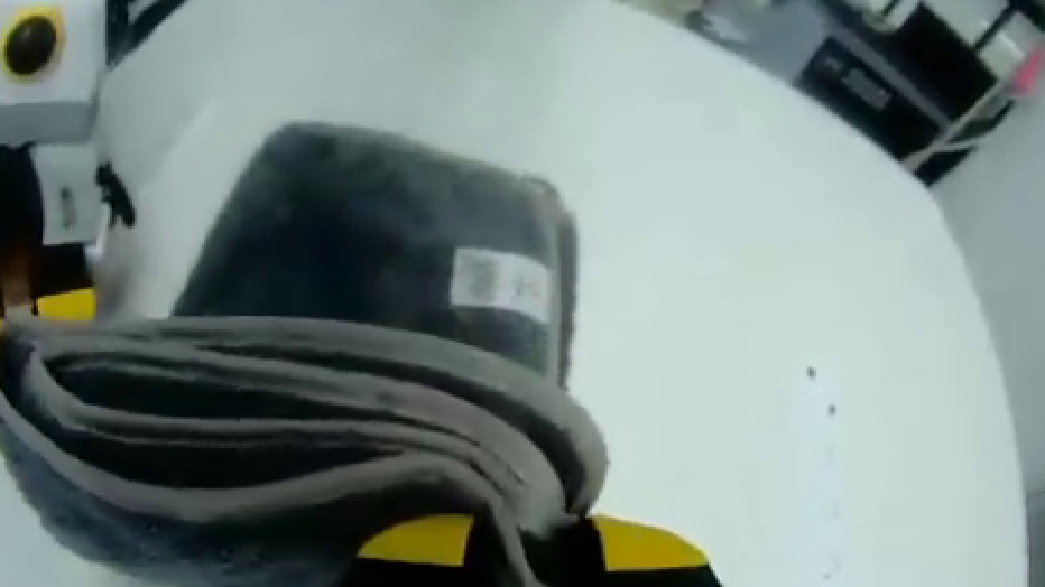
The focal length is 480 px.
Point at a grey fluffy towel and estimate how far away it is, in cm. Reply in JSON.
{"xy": [319, 402], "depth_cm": 11.0}
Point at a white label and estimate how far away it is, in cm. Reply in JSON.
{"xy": [487, 278], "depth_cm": 22.4}
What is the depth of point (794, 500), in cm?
25.2
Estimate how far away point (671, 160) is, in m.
0.369
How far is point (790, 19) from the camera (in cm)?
161.6
